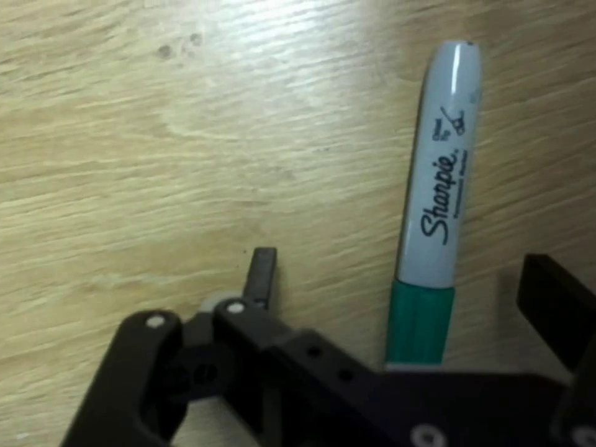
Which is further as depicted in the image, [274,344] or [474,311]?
[474,311]

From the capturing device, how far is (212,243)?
176mm

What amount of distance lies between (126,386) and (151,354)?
0.011 metres

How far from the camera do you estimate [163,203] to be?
0.173 meters

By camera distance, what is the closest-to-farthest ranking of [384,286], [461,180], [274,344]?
1. [274,344]
2. [461,180]
3. [384,286]

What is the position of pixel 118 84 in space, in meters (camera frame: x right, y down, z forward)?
(-0.065, -0.050, 0.165)

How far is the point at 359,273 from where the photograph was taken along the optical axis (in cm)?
18.0

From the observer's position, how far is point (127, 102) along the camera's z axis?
0.544ft

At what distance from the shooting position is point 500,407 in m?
0.087

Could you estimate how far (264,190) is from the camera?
17.3 centimetres

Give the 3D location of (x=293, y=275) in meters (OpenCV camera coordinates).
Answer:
(-0.002, 0.021, 0.179)

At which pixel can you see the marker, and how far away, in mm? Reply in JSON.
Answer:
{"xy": [439, 186], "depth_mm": 160}

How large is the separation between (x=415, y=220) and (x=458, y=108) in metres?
0.041

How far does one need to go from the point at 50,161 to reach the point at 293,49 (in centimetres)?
9.8

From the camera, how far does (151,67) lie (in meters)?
0.164

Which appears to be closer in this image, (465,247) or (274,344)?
(274,344)

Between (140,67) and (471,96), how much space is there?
117 mm

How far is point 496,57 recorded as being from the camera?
6.57 inches
